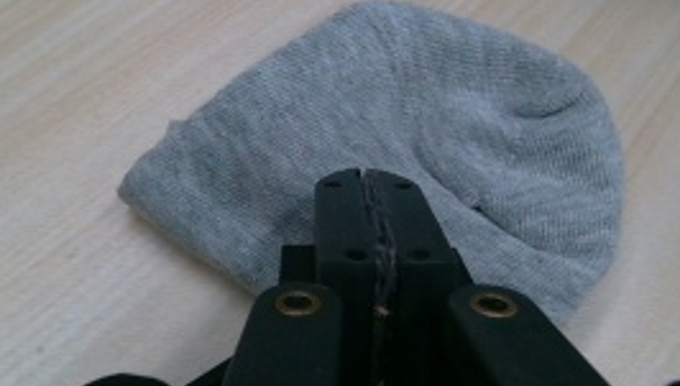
### Seen from the camera, which is farther off, pixel (333, 297) or pixel (282, 144)?
pixel (282, 144)

### Seen from the camera, which is farther off, pixel (149, 93) or pixel (272, 77)?
pixel (149, 93)

### how far away is pixel (650, 113) from the camera in this shot
No need to be exact. Say it as you would aloud.
one hundred forty-five millimetres

### Pixel (650, 113) is how far from pixel (282, 144)? No need to be exact. Say it as you would aloud.
one hundred two millimetres

### What's the distance from my viewpoint to pixel (134, 129)? No need to be exact. Say it as you would aloud.
one hundred twenty-eight millimetres

### What depth would a depth sensor at the camera report for pixel (663, 185)? No need to be exact. Say it as you would aloud.
one hundred thirty-four millimetres

